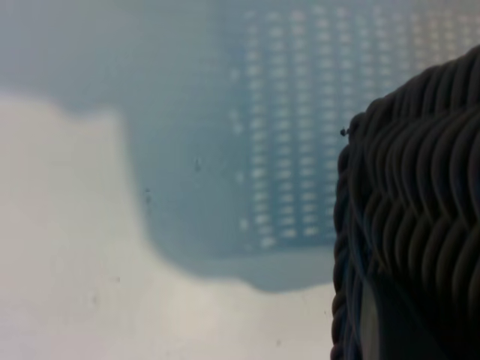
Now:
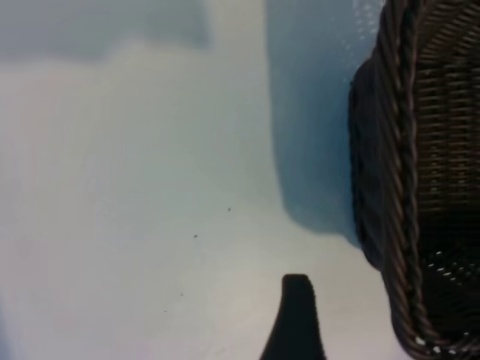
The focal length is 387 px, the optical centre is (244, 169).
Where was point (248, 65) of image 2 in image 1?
out of view
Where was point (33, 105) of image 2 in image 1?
out of view
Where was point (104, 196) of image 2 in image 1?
[28, 119]
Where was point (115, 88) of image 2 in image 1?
out of view
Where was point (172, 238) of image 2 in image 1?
[119, 196]
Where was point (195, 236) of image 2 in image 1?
[152, 199]
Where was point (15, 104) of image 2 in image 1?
out of view
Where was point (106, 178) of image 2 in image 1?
[35, 93]
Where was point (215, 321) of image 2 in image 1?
[162, 319]
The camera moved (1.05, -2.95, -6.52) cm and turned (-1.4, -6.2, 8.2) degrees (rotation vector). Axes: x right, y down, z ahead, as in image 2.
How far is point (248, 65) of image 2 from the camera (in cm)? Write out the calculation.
Match in image 1: out of view, so can't triangulate
Depth by eye ~ 25.1 cm
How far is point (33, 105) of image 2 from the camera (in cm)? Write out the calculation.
Match in image 1: out of view, so can't triangulate
Depth by eye ~ 22.3 cm
